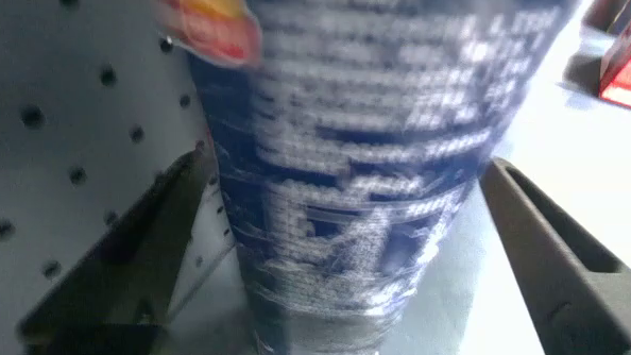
<question>Point column 525, row 186 or point column 614, row 22, farther from camera? Answer in a sentence.</question>
<answer>The more distant is point column 614, row 22.</answer>
<question>delta depth point column 119, row 192 vs point column 128, row 270? Roughly is fine. Tell me briefly.</question>
<answer>Approximately 5 cm.</answer>
<question>Next: point column 586, row 240 or point column 112, row 212, which is closer to the camera? Answer in a sentence.</question>
<answer>That's point column 586, row 240.</answer>
<question>Work out how far point column 610, row 330 is from the camera's viewpoint. Roughly is fine. Tell me briefly.</question>
<answer>7 cm.</answer>
